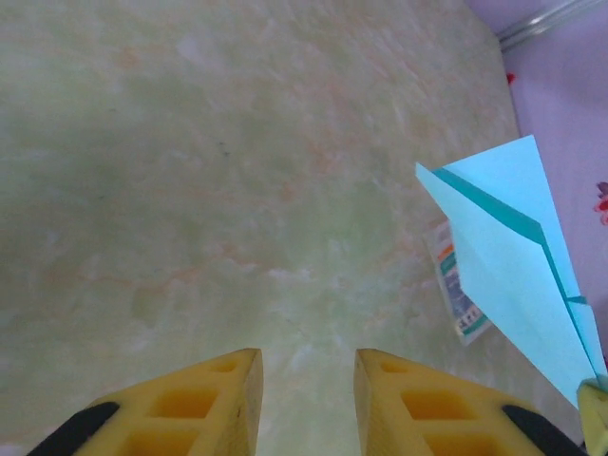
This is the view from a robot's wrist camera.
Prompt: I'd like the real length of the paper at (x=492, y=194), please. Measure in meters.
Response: Best guess, 0.160m.

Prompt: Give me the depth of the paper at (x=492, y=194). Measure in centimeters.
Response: About 23.6cm from the camera.

